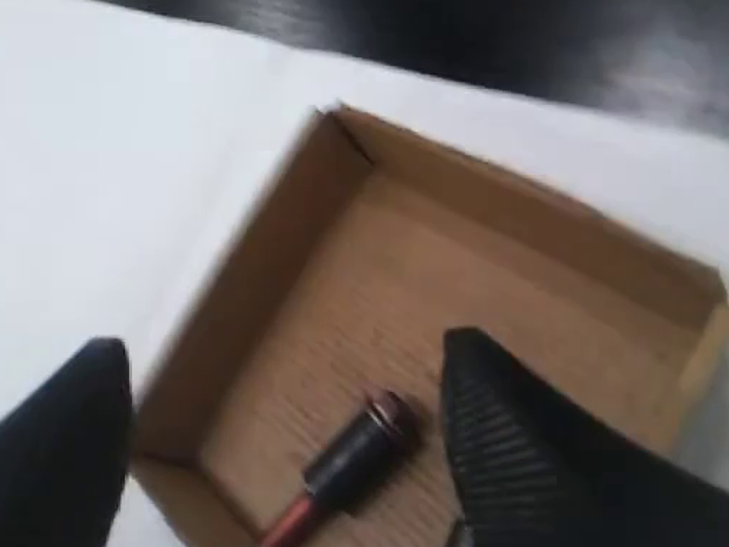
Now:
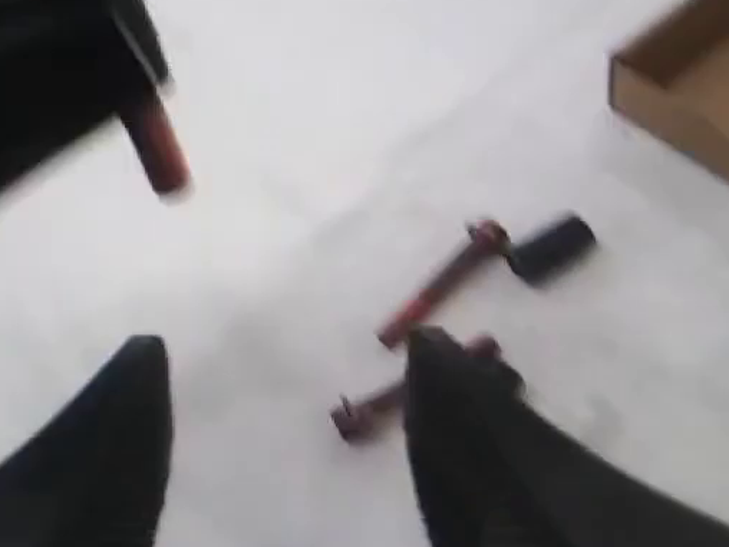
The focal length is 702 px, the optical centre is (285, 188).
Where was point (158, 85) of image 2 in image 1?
moved
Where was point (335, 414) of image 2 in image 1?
out of view
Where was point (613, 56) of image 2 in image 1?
hidden
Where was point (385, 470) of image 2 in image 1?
out of view
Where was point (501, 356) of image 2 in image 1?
out of view
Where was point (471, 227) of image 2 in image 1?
out of view
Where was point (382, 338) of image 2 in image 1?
out of view
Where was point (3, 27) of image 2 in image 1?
moved
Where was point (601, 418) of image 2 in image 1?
out of view
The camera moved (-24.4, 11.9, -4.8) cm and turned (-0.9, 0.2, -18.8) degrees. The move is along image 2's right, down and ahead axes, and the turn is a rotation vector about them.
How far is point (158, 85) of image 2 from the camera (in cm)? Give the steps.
In image 1: it moved, so can't triangulate
Depth ≈ 13.6 cm
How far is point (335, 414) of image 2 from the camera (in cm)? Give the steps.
In image 1: out of view, so can't triangulate
Depth ≈ 29.1 cm
